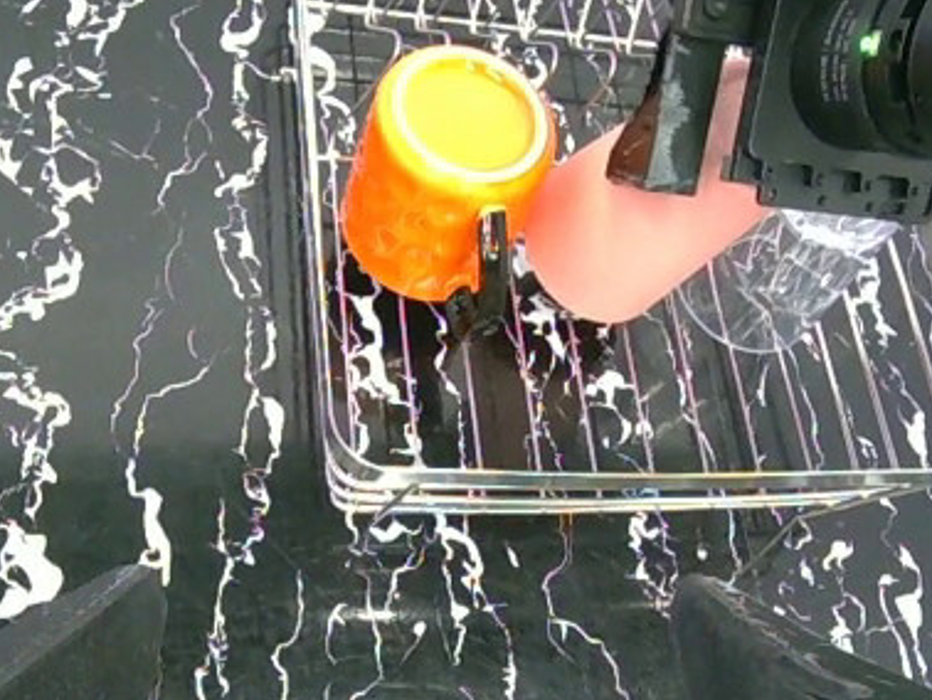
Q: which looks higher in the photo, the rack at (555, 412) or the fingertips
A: the rack at (555, 412)
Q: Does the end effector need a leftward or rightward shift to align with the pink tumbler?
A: right
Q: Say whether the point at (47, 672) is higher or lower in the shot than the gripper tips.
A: lower
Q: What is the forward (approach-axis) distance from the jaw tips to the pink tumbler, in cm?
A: 27.7cm
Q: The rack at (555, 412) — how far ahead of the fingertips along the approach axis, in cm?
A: 27.1cm
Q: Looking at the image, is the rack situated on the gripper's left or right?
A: right
